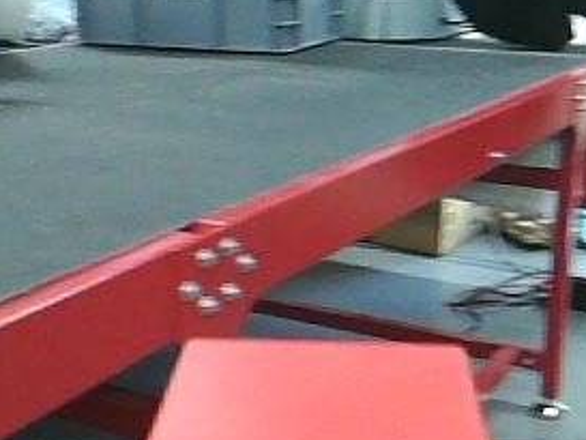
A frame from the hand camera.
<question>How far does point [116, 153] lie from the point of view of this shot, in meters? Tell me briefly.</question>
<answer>The range from the camera to point [116, 153] is 1.440 meters.</answer>
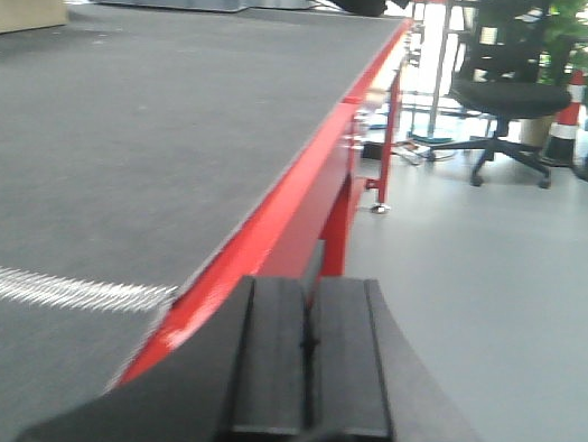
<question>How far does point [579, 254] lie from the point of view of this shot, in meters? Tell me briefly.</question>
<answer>The range from the camera to point [579, 254] is 2.166 meters.</answer>
